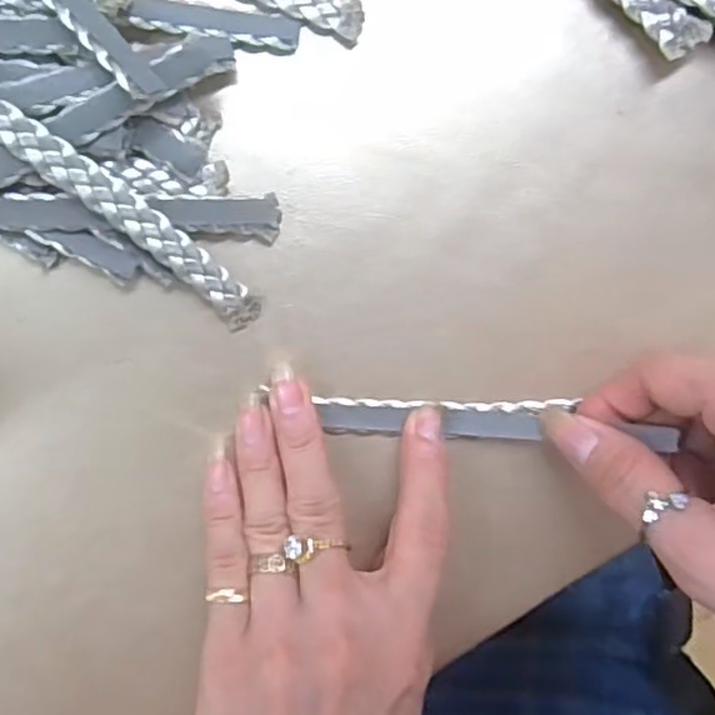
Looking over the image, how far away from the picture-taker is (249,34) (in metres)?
0.244

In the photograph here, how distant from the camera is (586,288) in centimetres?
26.9

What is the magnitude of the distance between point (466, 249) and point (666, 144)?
7.7cm

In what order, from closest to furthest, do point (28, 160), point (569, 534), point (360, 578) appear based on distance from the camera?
1. point (28, 160)
2. point (360, 578)
3. point (569, 534)

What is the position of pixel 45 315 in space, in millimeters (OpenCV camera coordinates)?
(-110, -15, 254)

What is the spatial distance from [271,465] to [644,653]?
0.247 metres

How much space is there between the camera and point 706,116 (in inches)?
10.56

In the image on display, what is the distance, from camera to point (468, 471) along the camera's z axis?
28.0 cm

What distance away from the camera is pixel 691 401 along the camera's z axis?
0.235 m

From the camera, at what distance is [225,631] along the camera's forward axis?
0.241 metres

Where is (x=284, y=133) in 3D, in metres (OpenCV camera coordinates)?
(-0.026, -0.079, 0.256)

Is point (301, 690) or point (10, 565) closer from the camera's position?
point (301, 690)

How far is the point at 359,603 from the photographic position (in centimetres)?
24.3

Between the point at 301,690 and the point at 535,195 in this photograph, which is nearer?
the point at 301,690

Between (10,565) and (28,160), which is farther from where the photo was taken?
(10,565)

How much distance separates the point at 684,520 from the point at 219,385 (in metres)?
0.148

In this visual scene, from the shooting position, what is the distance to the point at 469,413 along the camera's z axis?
0.272 metres

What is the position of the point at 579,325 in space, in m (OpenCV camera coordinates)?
(0.075, -0.012, 0.270)

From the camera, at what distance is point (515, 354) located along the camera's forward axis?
0.273m

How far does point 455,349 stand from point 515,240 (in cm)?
4.3

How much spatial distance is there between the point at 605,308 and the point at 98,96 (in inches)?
7.27

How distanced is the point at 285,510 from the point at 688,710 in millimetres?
256

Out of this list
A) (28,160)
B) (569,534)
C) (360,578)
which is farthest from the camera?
(569,534)
